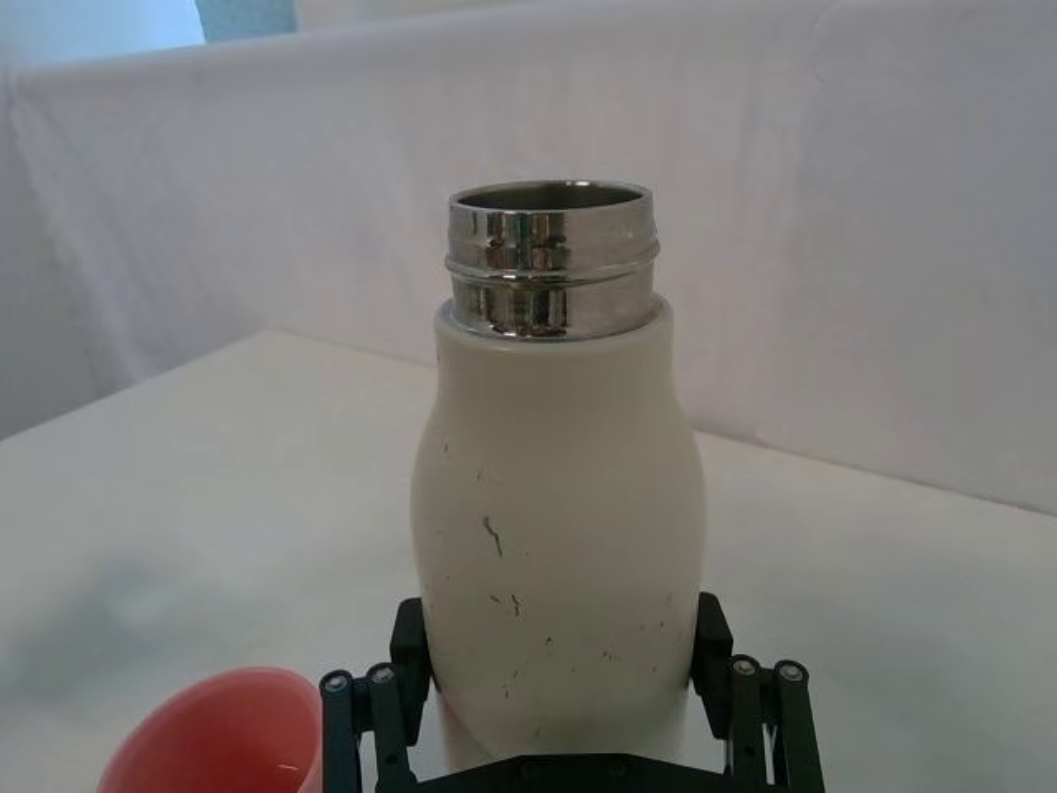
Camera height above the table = 266 mm
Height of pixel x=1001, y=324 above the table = 120 mm
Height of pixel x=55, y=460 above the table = 0 mm
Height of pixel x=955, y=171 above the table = 201 mm
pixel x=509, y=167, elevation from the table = 201 mm
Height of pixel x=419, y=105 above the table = 247 mm
